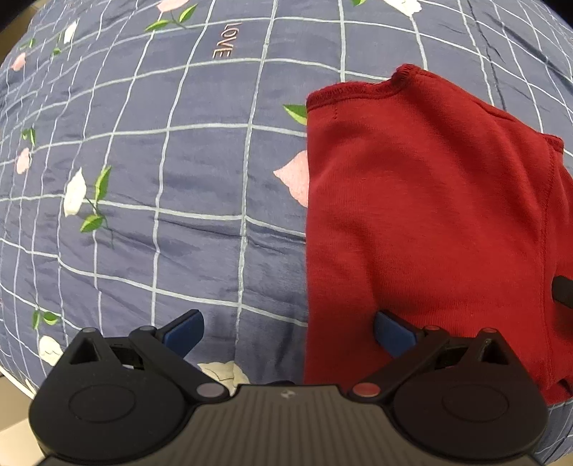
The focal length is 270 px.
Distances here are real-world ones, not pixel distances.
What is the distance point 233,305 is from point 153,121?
0.560ft

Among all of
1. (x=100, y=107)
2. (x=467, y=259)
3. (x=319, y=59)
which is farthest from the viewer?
(x=100, y=107)

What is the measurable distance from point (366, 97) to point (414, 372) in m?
0.155

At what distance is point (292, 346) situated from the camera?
17.9 centimetres

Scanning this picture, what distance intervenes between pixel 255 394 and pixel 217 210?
14.7 cm

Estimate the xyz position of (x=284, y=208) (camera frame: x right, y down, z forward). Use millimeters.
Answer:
(-3, -28, 178)

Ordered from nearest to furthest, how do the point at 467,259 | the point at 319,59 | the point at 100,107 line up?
the point at 467,259
the point at 319,59
the point at 100,107

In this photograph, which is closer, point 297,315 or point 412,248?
point 412,248

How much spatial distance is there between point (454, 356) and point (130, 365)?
126 millimetres

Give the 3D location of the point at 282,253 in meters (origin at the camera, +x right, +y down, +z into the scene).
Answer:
(-0.004, 0.003, 0.181)

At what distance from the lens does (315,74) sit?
17.7 centimetres

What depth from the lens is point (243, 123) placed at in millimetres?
181

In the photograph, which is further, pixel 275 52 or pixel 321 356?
pixel 275 52

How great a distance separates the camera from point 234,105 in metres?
0.182

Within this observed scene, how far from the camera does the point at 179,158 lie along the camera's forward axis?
187mm

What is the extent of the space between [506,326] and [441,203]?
0.345 ft

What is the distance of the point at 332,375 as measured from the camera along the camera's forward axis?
5.98 inches

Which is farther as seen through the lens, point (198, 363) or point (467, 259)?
point (198, 363)

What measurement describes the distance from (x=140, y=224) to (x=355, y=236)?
0.164 meters

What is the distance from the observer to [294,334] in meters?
0.180

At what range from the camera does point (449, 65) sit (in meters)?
0.160

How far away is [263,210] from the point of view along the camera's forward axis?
18.0 centimetres

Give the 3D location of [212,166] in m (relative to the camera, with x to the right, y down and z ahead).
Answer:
(-0.056, -0.060, 0.184)
